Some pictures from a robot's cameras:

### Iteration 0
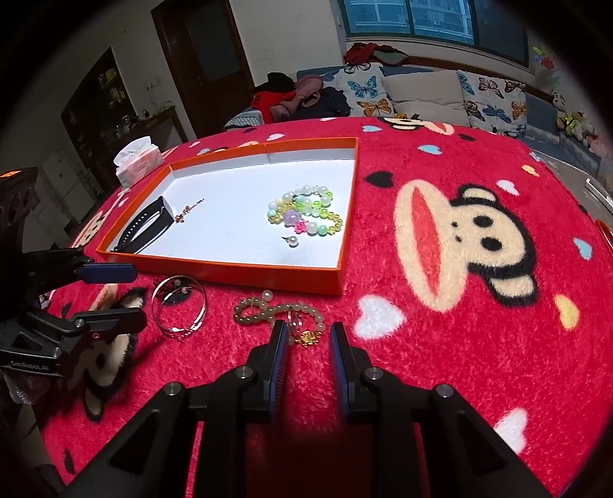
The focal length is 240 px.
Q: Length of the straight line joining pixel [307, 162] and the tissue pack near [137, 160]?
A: 0.423m.
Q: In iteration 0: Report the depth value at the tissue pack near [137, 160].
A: 0.395m.
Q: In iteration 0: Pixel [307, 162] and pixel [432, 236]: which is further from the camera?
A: Pixel [307, 162].

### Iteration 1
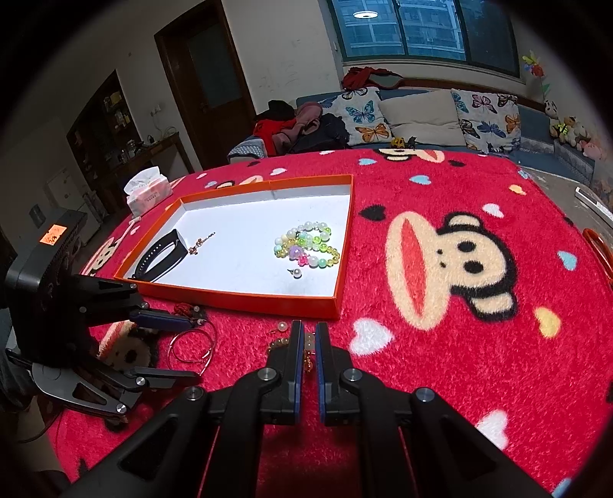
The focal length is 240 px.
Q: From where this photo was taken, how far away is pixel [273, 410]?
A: 0.066m.
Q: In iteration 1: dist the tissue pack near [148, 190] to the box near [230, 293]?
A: 0.469m.
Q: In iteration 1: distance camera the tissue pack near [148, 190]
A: 0.453m.
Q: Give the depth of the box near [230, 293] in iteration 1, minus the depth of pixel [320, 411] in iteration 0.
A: 0.071m.
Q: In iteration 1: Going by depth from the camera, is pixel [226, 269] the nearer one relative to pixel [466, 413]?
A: No.
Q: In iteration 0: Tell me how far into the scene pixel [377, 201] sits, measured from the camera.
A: 0.209m.
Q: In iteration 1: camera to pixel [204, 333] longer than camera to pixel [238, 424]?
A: Yes.
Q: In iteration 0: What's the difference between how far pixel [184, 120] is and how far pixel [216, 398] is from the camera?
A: 1.900m.
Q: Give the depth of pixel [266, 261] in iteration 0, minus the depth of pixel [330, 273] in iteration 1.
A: -0.029m.
